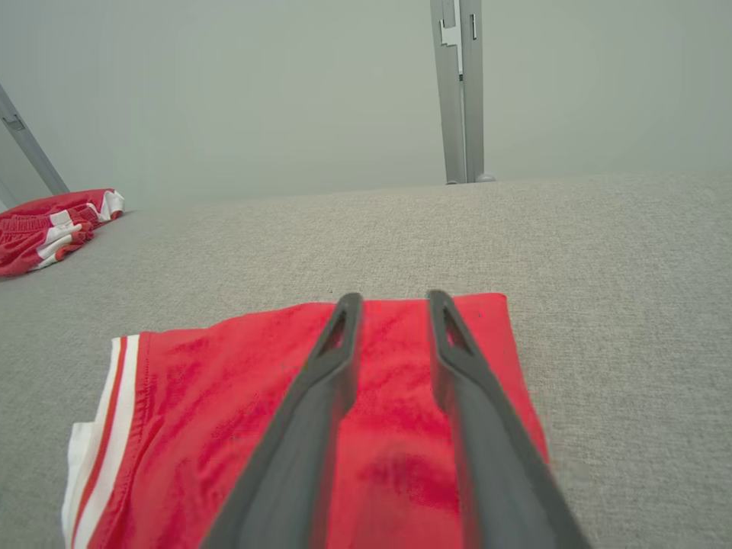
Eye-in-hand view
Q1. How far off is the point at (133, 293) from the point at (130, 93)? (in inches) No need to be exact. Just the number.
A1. 25

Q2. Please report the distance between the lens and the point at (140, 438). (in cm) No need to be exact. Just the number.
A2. 18

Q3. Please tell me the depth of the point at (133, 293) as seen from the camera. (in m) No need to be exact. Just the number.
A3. 0.34

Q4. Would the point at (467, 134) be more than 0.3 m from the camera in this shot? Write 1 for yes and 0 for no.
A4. 1

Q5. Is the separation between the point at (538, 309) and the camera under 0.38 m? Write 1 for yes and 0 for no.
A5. 1

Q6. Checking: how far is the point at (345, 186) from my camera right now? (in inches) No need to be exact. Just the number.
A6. 31

